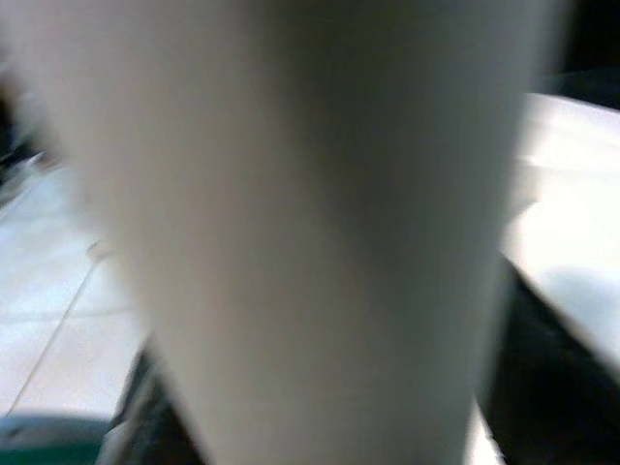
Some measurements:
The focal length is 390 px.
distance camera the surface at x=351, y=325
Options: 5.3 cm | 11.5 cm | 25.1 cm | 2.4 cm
5.3 cm
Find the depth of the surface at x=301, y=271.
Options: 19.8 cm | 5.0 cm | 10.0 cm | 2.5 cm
5.0 cm
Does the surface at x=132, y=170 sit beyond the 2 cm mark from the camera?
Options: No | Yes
Yes
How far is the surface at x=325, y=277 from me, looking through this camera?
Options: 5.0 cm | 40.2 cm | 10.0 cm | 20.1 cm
5.0 cm
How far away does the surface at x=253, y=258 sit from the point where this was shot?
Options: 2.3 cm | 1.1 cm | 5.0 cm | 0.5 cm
5.0 cm
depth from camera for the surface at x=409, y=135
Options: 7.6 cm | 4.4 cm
4.4 cm
